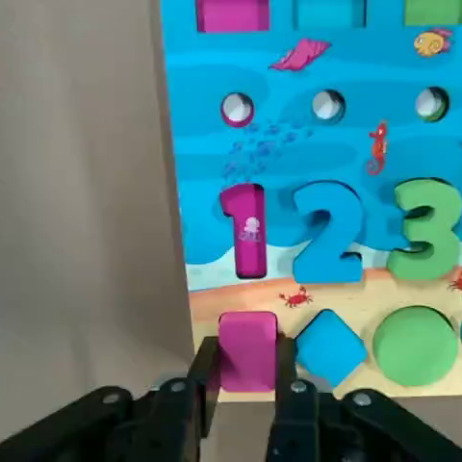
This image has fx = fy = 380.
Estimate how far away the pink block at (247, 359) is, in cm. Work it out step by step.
Actual size ≈ 3.2 cm
Endpoints: (247, 311), (247, 392)
Size in the image = 392 - 311 = 81 px
Distance = focal length × actual size / size in the image = 380 × 3.2 / 81 = 15.0 cm
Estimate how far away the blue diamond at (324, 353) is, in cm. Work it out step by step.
Actual size ≈ 2.7 cm
Endpoints: (307, 370), (351, 328)
Size in the image = √((351 - 307)² + (370 - 328)²) = 61 px
Distance = focal length × actual size / size in the image = 380 × 2.7 / 61 = 16.8 cm
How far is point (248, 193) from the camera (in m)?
0.151
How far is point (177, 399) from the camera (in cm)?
10.2
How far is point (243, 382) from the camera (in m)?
0.146
